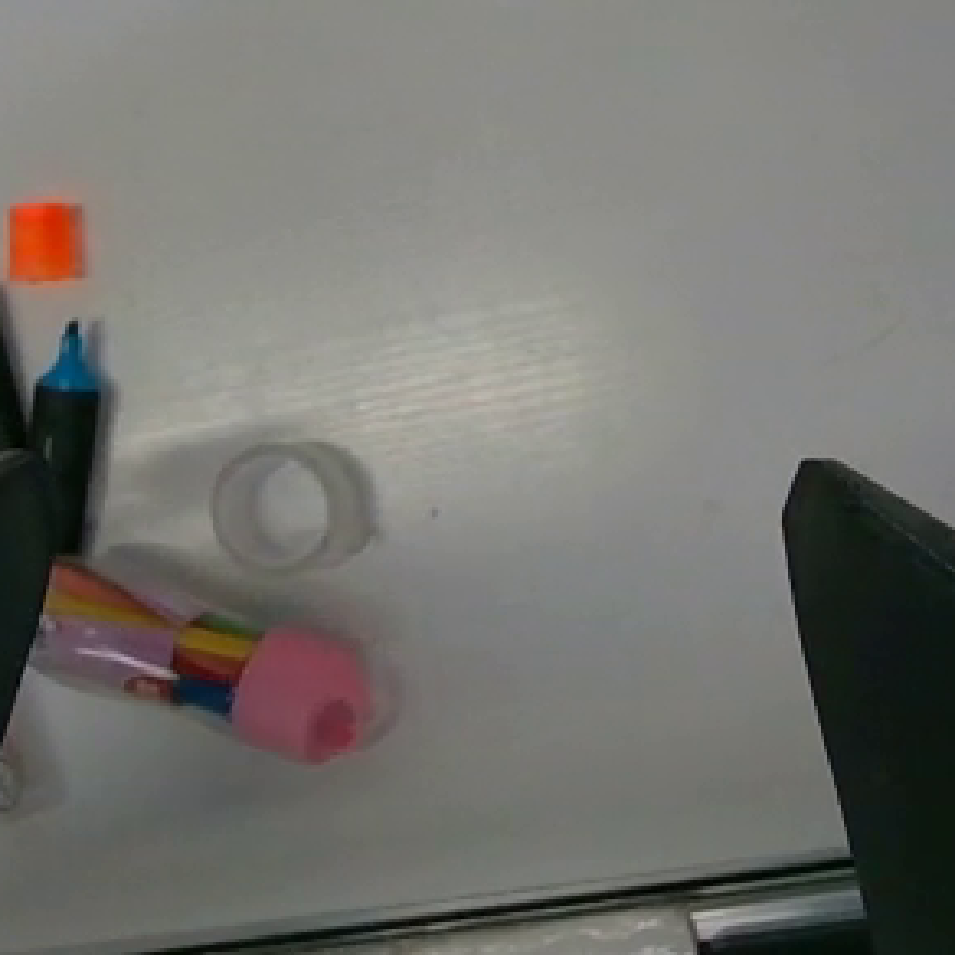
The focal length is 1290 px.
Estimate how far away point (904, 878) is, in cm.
11.1
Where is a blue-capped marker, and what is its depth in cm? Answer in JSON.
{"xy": [67, 390], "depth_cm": 49.8}
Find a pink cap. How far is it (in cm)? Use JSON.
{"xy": [299, 708], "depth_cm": 43.8}
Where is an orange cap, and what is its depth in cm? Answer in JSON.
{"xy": [47, 237], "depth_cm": 51.3}
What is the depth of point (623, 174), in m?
0.452
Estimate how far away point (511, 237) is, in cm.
46.3
